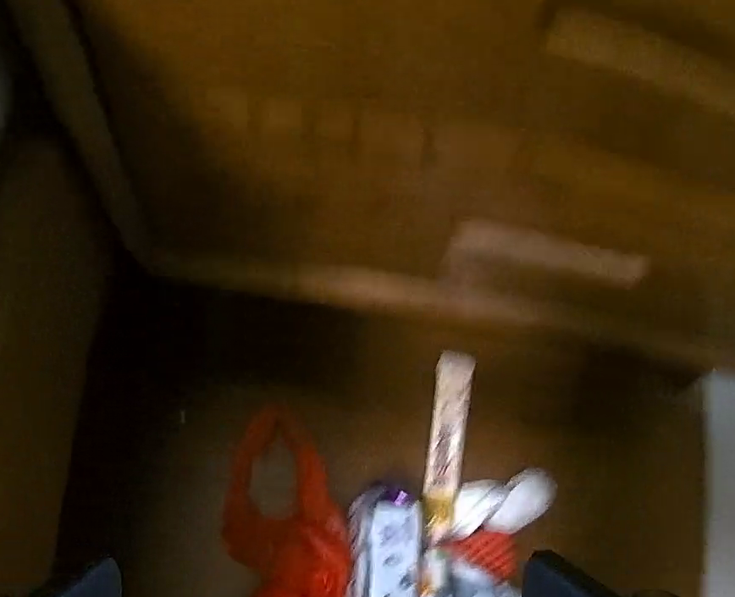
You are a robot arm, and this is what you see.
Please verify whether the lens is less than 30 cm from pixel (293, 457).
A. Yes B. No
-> B. No
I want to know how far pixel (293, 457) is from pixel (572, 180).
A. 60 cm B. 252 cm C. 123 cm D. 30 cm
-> D. 30 cm
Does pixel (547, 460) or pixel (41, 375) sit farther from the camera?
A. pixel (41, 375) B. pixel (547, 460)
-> B. pixel (547, 460)
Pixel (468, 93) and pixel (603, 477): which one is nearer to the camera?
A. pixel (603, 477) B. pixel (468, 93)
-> B. pixel (468, 93)
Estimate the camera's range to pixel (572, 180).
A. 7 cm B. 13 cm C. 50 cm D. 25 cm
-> D. 25 cm
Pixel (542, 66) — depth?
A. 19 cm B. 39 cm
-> A. 19 cm
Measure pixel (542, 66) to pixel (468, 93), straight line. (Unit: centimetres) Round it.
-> 3 cm
